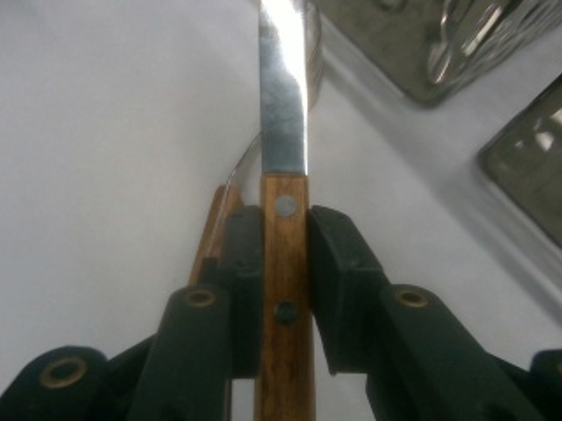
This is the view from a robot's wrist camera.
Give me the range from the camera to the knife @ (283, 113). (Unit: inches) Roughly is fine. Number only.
4

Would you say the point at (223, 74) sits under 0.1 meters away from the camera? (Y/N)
N.

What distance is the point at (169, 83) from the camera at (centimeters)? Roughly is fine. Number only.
19

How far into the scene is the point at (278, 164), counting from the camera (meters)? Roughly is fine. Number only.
0.09

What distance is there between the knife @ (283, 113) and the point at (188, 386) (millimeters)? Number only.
65

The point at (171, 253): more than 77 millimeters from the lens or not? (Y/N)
Y.

